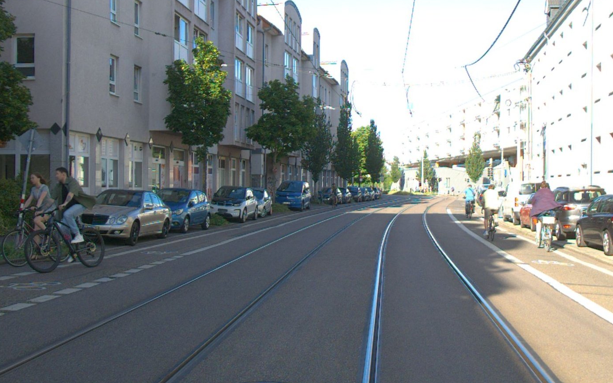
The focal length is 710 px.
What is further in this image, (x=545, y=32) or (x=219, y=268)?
(x=545, y=32)

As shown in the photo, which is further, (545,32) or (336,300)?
(545,32)

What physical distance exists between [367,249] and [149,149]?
1692 centimetres

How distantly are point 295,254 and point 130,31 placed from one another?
1685 centimetres

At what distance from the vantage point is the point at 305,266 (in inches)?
538

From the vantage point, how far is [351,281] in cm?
1150

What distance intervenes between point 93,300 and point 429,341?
4801 millimetres

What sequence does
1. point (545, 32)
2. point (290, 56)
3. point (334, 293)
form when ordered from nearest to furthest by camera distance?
point (334, 293)
point (545, 32)
point (290, 56)

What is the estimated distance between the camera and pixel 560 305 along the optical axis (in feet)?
30.8

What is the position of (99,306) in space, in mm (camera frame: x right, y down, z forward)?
(-2625, 1394, 9057)

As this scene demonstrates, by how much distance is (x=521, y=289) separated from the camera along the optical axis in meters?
10.8

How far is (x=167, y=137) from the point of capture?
1339 inches

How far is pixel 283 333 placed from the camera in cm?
756

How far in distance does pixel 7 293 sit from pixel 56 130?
14838 millimetres

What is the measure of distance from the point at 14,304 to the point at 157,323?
237cm

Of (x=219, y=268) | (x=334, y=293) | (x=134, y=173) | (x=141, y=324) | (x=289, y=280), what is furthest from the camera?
(x=134, y=173)

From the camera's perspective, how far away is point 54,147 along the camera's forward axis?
2386 centimetres

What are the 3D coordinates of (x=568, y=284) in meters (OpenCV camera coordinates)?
(4.29, 1.45, 11.63)

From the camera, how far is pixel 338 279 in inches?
460

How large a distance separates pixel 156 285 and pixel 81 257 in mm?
3107

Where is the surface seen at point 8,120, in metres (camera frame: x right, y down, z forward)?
(-7.74, -1.76, 18.49)

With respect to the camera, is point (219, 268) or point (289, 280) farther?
point (219, 268)

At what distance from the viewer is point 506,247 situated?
1886cm
